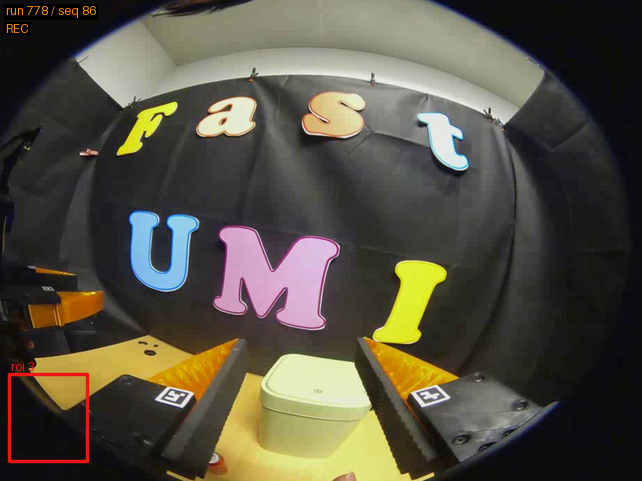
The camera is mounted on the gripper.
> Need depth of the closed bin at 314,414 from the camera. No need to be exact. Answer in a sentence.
The closed bin at 314,414 is at a depth of 241 millimetres.
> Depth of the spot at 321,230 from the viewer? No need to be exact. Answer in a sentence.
In this image, the depth of the spot at 321,230 is roughly 614 millimetres.
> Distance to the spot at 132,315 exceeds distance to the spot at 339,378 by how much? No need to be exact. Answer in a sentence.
Depth-wise, the spot at 132,315 exceeds the spot at 339,378 by 321 millimetres.
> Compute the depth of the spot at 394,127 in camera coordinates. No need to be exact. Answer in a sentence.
Looking through the camera, the spot at 394,127 is about 630 millimetres away.
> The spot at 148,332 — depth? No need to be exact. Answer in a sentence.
The z-distance from the camera to the spot at 148,332 is 720 millimetres.
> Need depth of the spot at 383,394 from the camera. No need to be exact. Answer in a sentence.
The distance from the camera to the spot at 383,394 is 75 millimetres.
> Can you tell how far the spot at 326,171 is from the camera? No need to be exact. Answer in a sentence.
Looking through the camera, the spot at 326,171 is about 625 millimetres away.
